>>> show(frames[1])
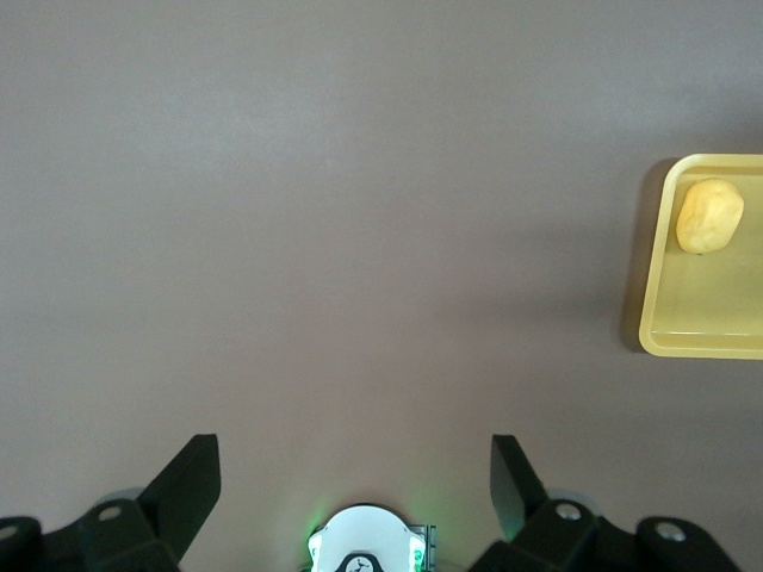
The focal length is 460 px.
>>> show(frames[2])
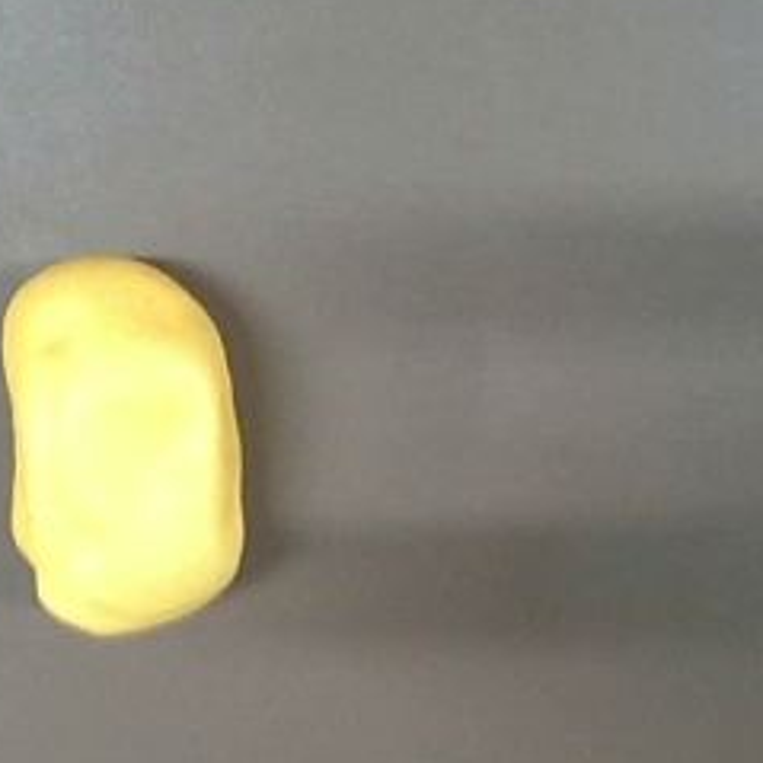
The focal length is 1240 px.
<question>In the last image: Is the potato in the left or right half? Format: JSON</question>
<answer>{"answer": "left"}</answer>
